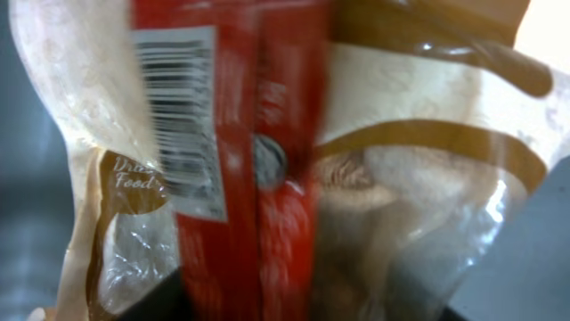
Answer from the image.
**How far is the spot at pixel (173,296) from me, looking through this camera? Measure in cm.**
From the lens, the spot at pixel (173,296) is about 6.3 centimetres away.

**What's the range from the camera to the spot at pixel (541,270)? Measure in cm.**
The spot at pixel (541,270) lies at roughly 12.5 centimetres from the camera.

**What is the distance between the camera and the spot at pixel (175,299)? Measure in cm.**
Looking through the camera, the spot at pixel (175,299) is about 6.3 centimetres away.

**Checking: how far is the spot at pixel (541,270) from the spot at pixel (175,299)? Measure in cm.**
The spot at pixel (541,270) and the spot at pixel (175,299) are 15.0 centimetres apart.

